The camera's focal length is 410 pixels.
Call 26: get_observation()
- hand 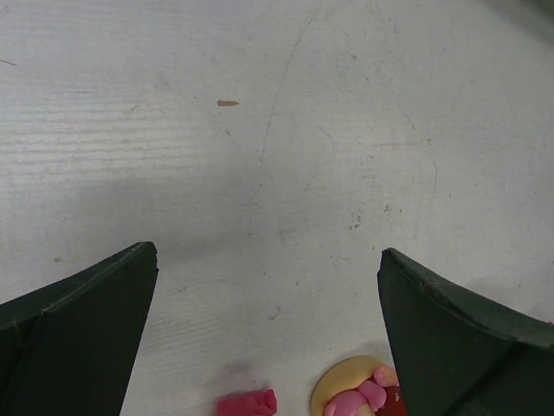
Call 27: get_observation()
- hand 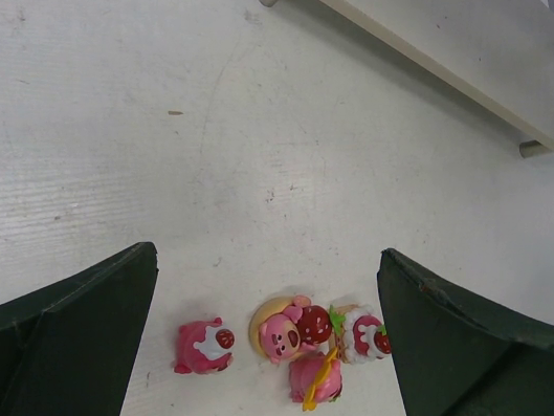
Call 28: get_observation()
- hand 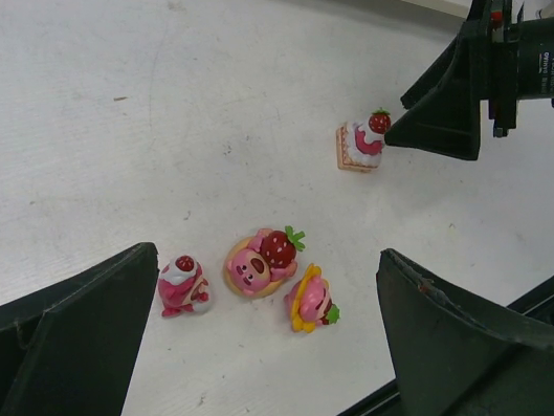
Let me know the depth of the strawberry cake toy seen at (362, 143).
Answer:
Approx. 42.0cm
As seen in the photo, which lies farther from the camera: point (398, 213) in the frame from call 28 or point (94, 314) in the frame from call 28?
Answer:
Point (398, 213) in the frame from call 28
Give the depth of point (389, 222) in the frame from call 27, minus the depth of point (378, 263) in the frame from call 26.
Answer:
17.6cm
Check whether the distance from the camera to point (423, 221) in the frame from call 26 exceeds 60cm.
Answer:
No
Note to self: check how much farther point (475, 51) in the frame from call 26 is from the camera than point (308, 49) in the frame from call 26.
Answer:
Approx. 4.7cm
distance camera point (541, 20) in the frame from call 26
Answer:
Approx. 32.0cm
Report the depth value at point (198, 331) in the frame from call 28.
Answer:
Approx. 34.7cm
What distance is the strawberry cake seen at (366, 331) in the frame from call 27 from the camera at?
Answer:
Approx. 36.6cm
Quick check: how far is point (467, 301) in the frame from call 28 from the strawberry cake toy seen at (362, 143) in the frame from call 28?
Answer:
Approx. 34.1cm
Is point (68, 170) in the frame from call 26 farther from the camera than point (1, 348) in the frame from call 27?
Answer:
Yes
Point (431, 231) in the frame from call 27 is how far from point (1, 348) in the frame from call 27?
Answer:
Approx. 48.3cm
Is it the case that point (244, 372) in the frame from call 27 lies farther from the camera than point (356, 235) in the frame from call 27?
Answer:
No
